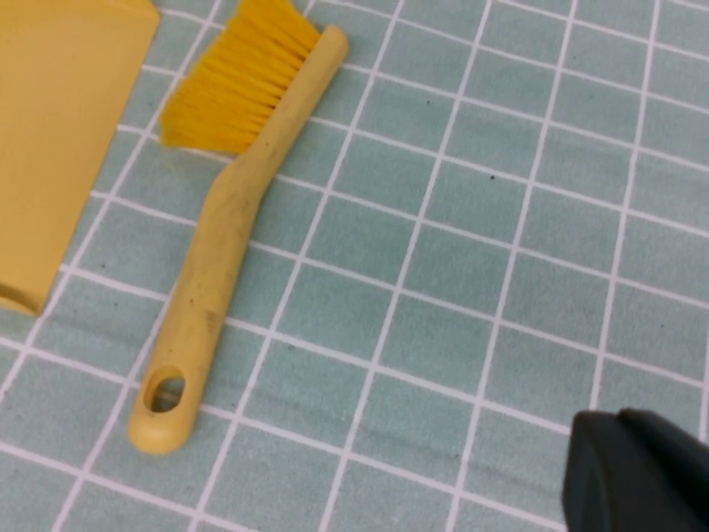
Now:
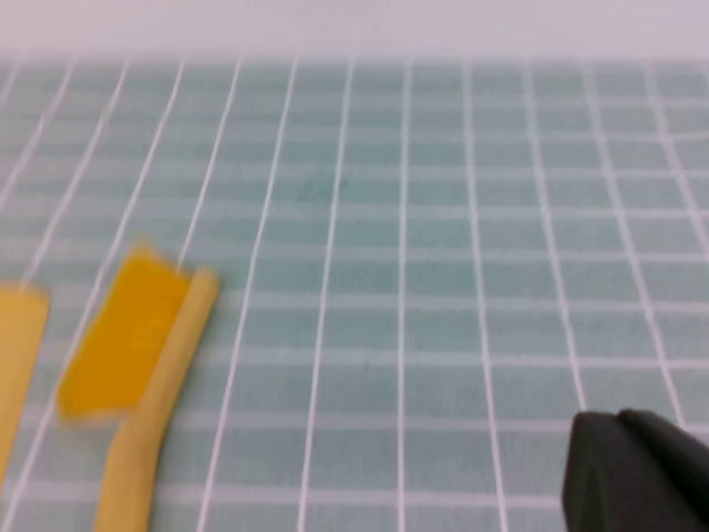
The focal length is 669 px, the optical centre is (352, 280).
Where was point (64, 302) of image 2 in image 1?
[181, 12]
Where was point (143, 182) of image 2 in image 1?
out of view
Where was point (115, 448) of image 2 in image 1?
[219, 185]
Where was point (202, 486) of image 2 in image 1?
[297, 247]
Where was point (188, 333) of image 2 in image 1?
[312, 86]
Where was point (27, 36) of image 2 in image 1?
out of view
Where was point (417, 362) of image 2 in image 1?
[544, 191]
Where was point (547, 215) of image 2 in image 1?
out of view
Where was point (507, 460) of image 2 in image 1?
[612, 316]
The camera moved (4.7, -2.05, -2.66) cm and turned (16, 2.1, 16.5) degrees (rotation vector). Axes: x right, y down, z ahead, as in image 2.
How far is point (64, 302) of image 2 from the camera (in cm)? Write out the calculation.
Same point in image 1: (181, 12)
Lens distortion: small
With the camera's turn undone = (181, 12) rotated by (-16, -2.1, -16.5) degrees = (125, 266)
Parallax in x = 125 − 64 = 61 px
Pixels from centre = 125 − 352 = -227 px
Depth = (focal length × move right − pixels from centre × move ahead) / parallax = (669 × 4.7 − (-227) × (-2.66)) / 61 = (3144.3 − 603.82) / 61 = 2540.48 / 61 = 41.6 cm
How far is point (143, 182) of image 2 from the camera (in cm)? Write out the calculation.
Same point in image 1: out of view, so can't triangulate
Estimated depth ≈ 49.6 cm
